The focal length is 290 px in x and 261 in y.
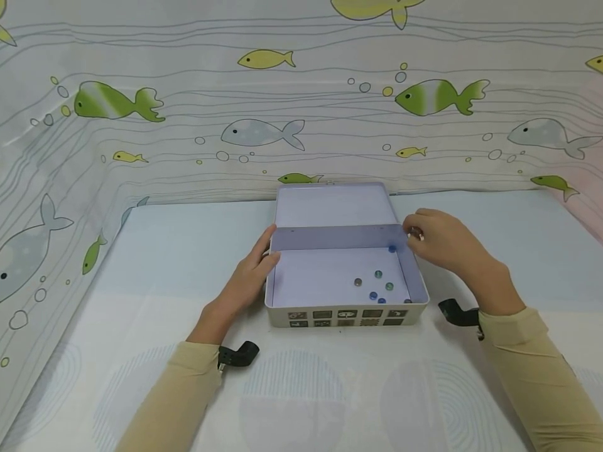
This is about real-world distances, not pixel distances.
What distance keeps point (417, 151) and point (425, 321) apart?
0.384 meters

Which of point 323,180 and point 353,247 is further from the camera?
point 323,180

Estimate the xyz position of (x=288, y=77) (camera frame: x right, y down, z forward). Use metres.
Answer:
(-0.021, -0.284, 0.505)

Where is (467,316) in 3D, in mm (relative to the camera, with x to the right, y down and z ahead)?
(236, 143, 417)

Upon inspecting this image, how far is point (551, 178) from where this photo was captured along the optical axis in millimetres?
677

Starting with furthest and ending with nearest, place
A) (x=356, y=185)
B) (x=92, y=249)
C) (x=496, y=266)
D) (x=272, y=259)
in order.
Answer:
(x=356, y=185)
(x=92, y=249)
(x=272, y=259)
(x=496, y=266)

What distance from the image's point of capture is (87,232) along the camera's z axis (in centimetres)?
50.9

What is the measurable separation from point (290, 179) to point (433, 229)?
36.0cm

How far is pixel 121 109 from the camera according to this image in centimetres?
52.0

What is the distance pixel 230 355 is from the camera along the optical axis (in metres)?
0.413

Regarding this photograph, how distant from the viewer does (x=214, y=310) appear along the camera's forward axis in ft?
1.416

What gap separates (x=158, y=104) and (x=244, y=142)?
0.165 metres

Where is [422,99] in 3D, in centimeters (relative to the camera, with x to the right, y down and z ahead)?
(22.3, -26.0, 53.9)

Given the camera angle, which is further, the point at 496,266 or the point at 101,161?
the point at 101,161

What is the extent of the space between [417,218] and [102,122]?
1.903ft

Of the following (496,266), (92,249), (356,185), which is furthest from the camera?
(356,185)

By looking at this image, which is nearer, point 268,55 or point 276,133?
point 268,55

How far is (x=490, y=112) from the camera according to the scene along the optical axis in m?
0.582

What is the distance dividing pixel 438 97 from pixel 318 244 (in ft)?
1.241

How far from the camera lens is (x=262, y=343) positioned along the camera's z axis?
0.461 metres

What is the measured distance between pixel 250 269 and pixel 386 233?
27.5 cm

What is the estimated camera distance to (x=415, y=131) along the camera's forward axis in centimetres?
59.7

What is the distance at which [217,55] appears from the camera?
0.468 m
